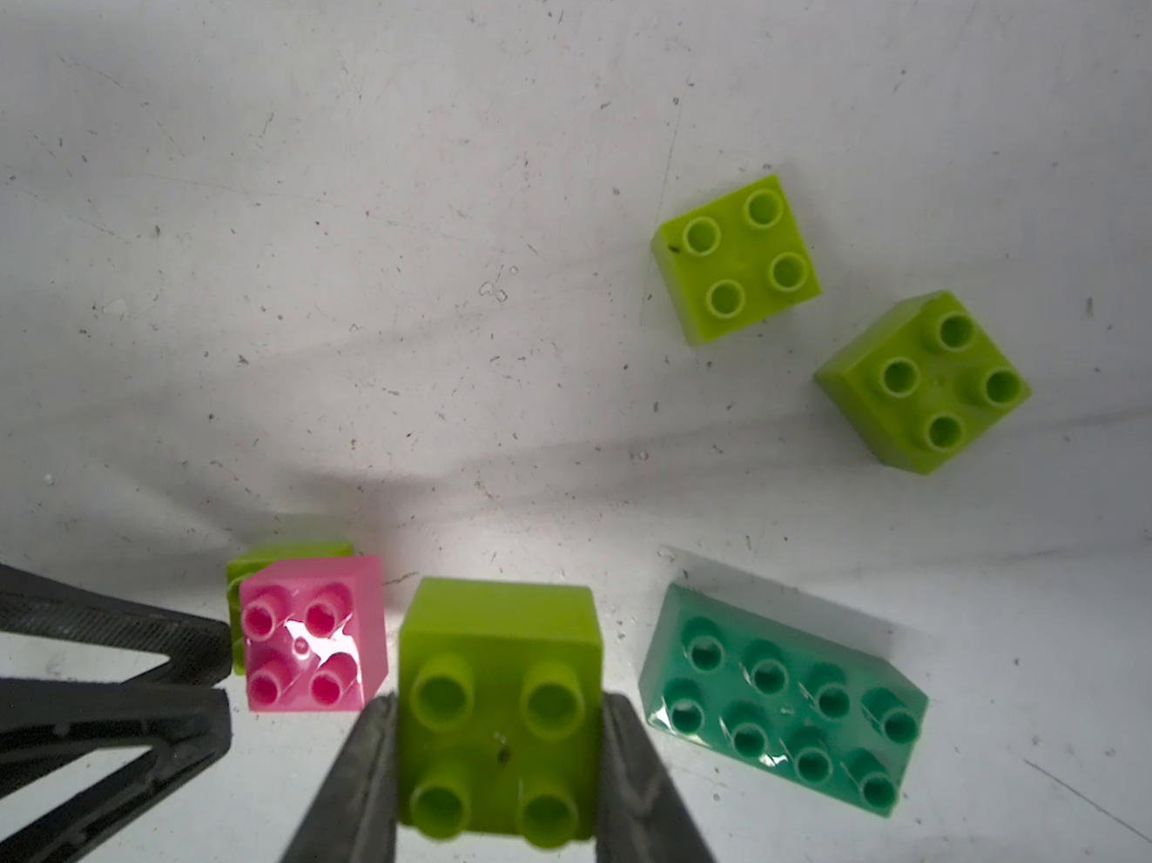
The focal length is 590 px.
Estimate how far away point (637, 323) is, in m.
0.173
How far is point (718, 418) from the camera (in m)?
0.170
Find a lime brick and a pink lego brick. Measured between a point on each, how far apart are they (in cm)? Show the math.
Lime brick: at (734, 259), depth ≈ 15.1 cm
Pink lego brick: at (310, 607), depth ≈ 14.3 cm
Offset across the image ≈ 13.4 cm
Depth offset = 15.1 − 14.3 = 0.8 cm
Total distance = √(offset across the image² + depth offset²) = √(13.4² + 0.8²) = 13.4 cm
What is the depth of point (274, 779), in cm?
18.7
